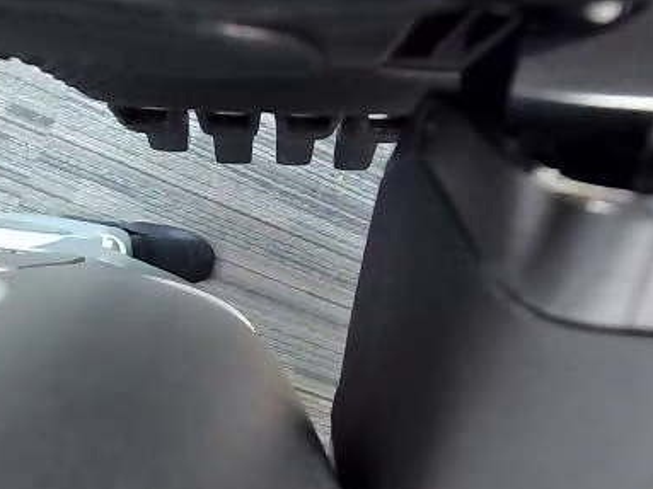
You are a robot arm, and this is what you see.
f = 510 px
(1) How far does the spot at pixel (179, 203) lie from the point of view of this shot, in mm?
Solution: Approximately 600 millimeters.
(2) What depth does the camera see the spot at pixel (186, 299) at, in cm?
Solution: About 11.4 centimeters.
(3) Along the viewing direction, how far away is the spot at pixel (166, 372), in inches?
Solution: The depth is 2.9 inches.
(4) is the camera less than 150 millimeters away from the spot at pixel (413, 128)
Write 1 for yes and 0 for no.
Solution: 1
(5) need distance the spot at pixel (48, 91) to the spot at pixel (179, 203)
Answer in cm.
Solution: It's about 19.5 centimeters.
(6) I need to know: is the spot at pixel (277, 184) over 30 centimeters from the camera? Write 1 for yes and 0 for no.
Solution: 1
